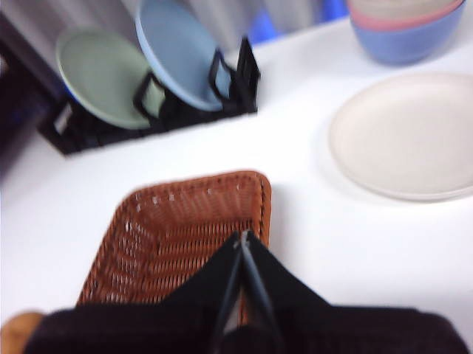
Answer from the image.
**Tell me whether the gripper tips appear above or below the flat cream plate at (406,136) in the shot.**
below

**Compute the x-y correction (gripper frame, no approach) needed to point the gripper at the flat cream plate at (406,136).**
right 20.0 centimetres, down 3.0 centimetres

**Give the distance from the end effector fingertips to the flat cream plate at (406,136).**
35.6 centimetres

